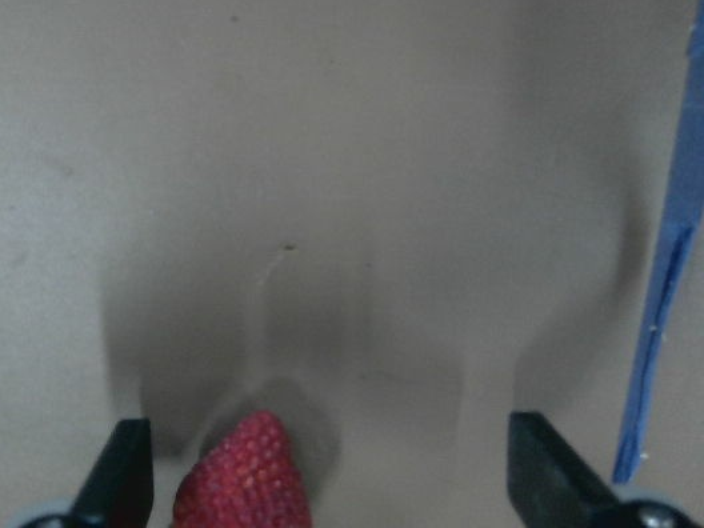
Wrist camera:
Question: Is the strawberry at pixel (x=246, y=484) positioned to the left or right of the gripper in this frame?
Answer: Left.

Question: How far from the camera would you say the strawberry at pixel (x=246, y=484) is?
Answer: 13.8 centimeters.

